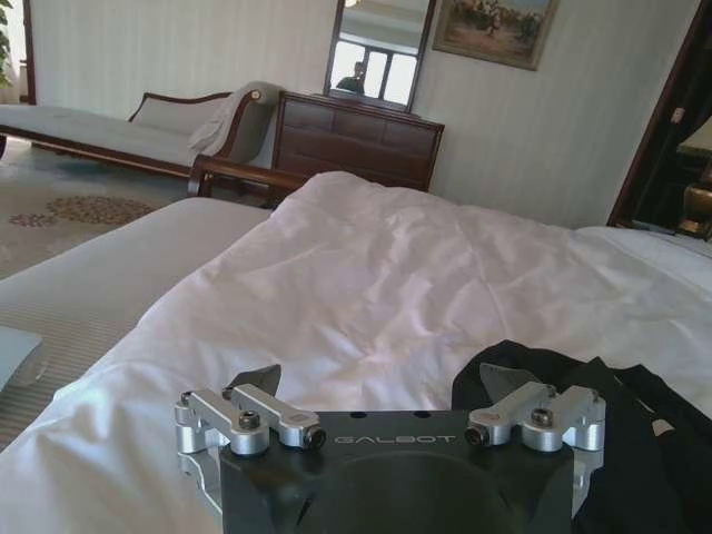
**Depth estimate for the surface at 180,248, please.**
Roughly 115.7 cm.

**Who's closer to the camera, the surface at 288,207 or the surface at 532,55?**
That would be the surface at 288,207.

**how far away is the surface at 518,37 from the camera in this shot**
Depth: 317.2 cm.

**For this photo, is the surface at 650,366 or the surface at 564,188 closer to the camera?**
The surface at 650,366, by the look of it.

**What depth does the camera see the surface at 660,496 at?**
I'd say 32.7 cm.

